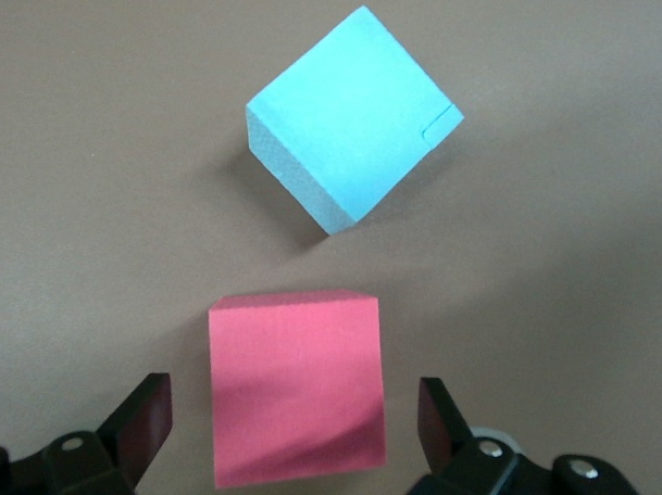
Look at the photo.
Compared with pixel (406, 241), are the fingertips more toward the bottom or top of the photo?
Bottom.
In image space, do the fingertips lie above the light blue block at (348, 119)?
No.
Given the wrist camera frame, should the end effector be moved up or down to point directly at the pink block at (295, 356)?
Up.
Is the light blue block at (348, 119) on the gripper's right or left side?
Right.
